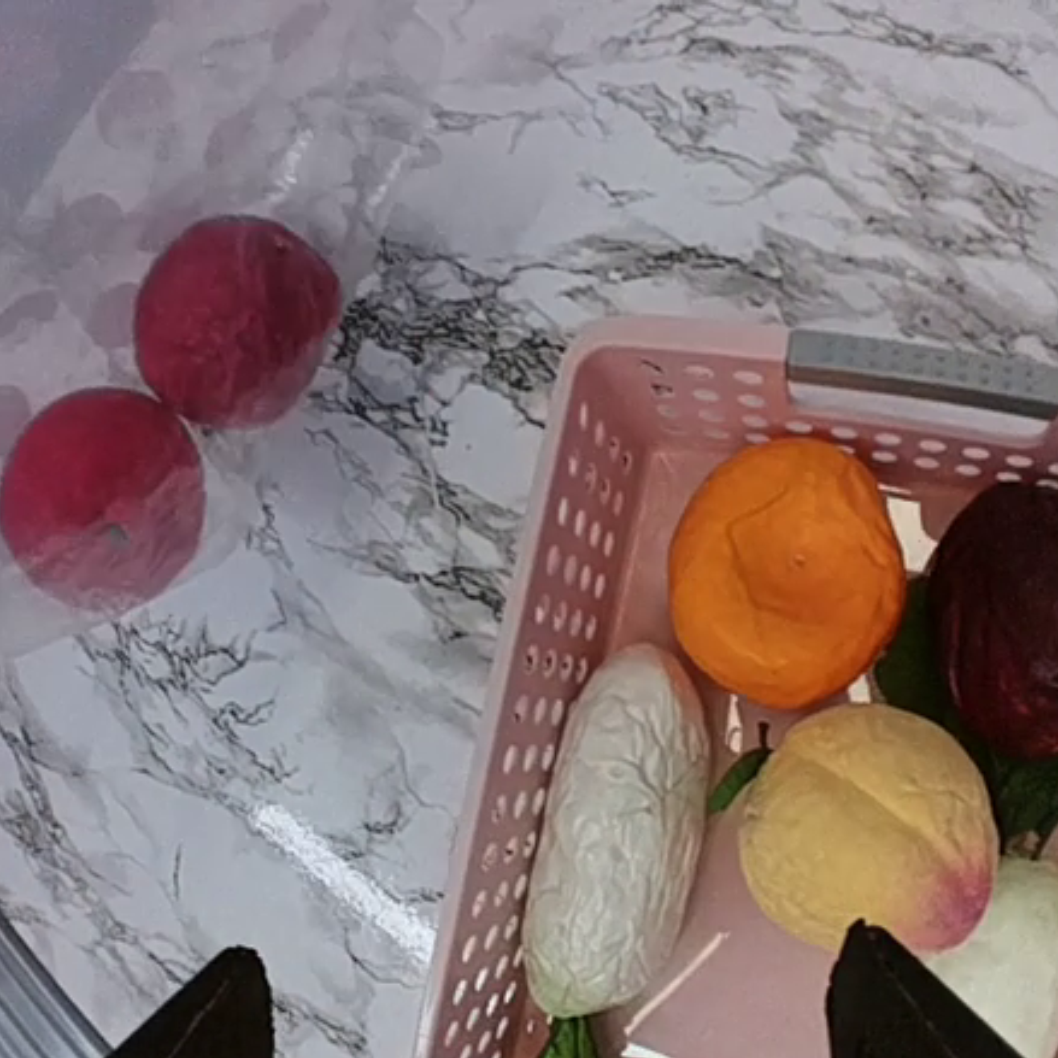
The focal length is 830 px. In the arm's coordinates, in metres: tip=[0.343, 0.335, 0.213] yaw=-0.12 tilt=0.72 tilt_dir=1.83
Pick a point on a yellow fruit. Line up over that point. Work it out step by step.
Yellow fruit: at (868, 820)
Where the gripper would land: (716, 829)
Offset right in the picture: about 0.048 m
Offset up in the picture: about 0.008 m
Picture right, in the arm's axes = (cos(yaw), sin(yaw)) = (cos(-0.12), sin(-0.12)) = (0.993, -0.120)
Picture up, in the arm's axes = (-sin(yaw), cos(yaw)) = (0.120, 0.993)
Move = offset right * picture right + offset up * picture up = 0.048 * (0.993, -0.120) + 0.008 * (0.120, 0.993) = (0.049, 0.002) m
Goal = tip + move = (0.343, 0.335) + (0.049, 0.002) = (0.392, 0.337) m
Distance to move = sqrt(0.049^2 + 0.002^2) = 0.049 m
Lined up to begin with (within 0.02 m)? 0.049 >= 0.02, so no
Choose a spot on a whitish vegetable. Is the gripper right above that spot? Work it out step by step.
Whitish vegetable: at (615, 866)
Where the gripper would land: (716, 829)
Offset right in the picture: about -0.024 m
Offset up in the picture: about -0.006 m
Picture right, in the arm's axes = (cos(yaw), sin(yaw)) = (cos(-0.12), sin(-0.12)) = (0.993, -0.120)
Picture up, in the arm's axes = (-sin(yaw), cos(yaw)) = (0.120, 0.993)
Move = offset right * picture right + offset up * picture up = -0.024 * (0.993, -0.120) + (-0.006) * (0.120, 0.993) = (-0.025, -0.003) m
Goal = tip + move = (0.343, 0.335) + (-0.025, -0.003) = (0.318, 0.332) m
Distance to move = sqrt((-0.025)^2 + (-0.003)^2) = 0.025 m
Lined up (within 0.02 m)? 0.025 >= 0.02, so no
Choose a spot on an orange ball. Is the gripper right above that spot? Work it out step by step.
Orange ball: at (786, 579)
Where the gripper would land: (716, 829)
Offset right in the picture: about 0.030 m
Offset up in the picture: about 0.077 m
Picture right, in the arm's axes = (cos(yaw), sin(yaw)) = (cos(-0.12), sin(-0.12)) = (0.993, -0.120)
Picture up, in the arm's axes = (-sin(yaw), cos(yaw)) = (0.120, 0.993)
Move = offset right * picture right + offset up * picture up = 0.030 * (0.993, -0.120) + 0.077 * (0.120, 0.993) = (0.039, 0.073) m
Goal = tip + move = (0.343, 0.335) + (0.039, 0.073) = (0.382, 0.408) m
Distance to move = sqrt(0.039^2 + 0.073^2) = 0.083 m
Lined up (within 0.02 m)? 0.083 >= 0.02, so no
